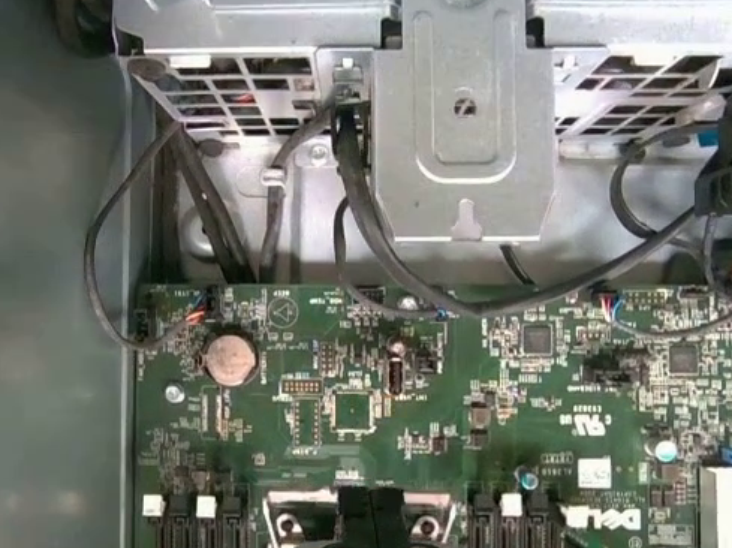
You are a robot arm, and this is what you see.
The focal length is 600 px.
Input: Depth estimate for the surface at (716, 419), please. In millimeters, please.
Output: around 242 mm
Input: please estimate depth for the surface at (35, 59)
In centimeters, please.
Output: around 16.6 cm
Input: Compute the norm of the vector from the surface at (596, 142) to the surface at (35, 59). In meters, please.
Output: around 0.218 m
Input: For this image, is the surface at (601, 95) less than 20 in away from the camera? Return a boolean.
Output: true
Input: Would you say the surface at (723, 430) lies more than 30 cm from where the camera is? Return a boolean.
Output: false
